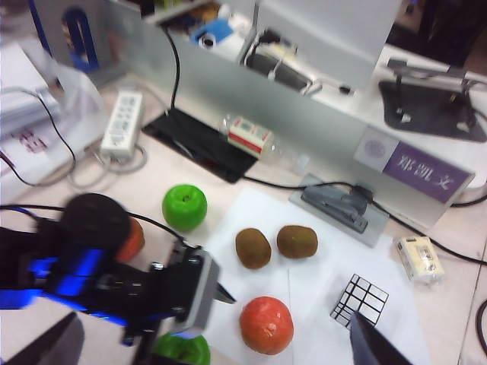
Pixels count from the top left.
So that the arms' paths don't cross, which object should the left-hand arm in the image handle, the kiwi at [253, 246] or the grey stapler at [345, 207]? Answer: the kiwi
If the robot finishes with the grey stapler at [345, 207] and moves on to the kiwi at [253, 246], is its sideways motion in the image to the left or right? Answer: left
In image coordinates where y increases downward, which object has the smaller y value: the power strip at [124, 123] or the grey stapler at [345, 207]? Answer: the power strip
